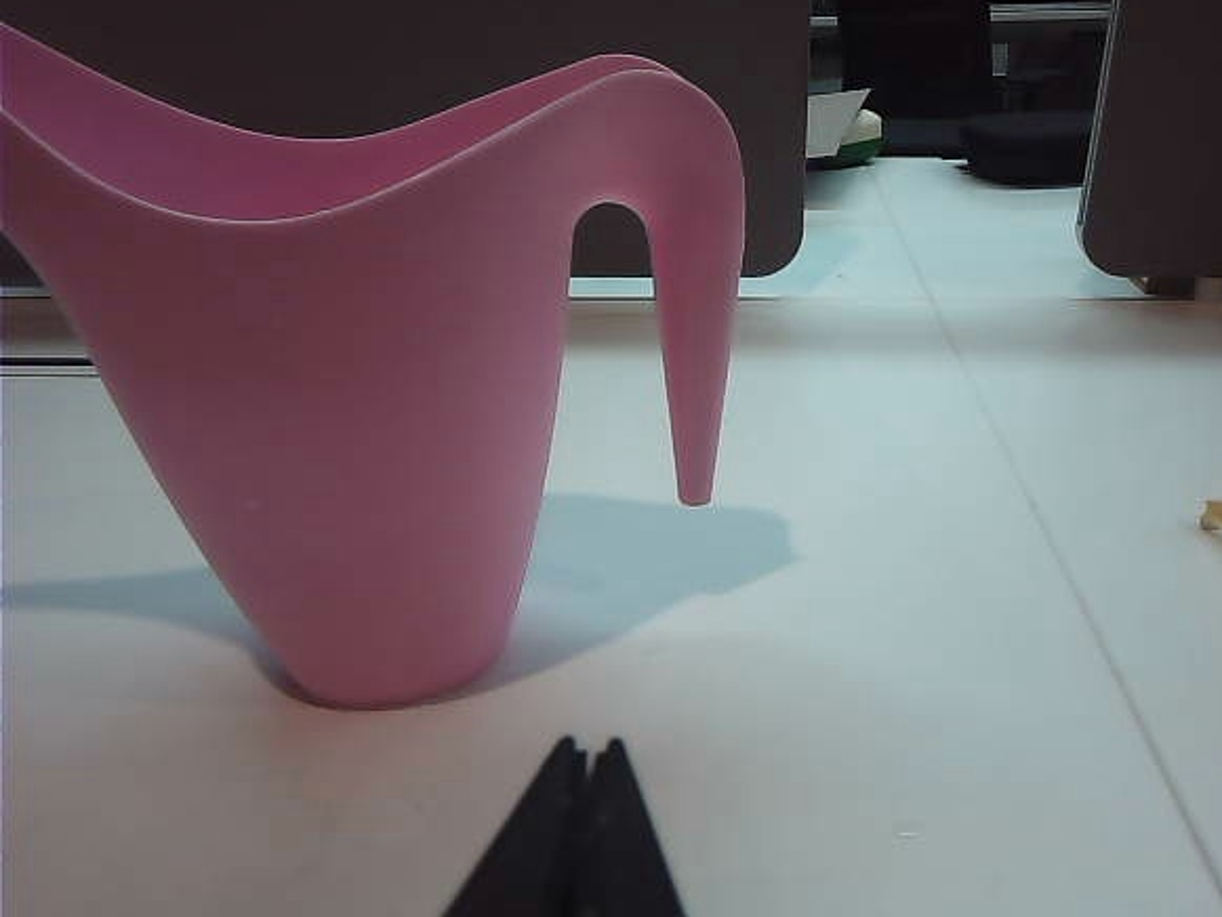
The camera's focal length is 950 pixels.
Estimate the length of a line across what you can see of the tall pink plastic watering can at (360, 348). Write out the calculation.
Real span ≈ 20.2 cm
Edge pixels: (343, 705), (371, 136)
Span in the image = √((371 - 343)² + (705 - 136)²) = 570 px
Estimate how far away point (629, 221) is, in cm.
69.9
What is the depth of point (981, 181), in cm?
108.6
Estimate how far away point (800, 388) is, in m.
0.588
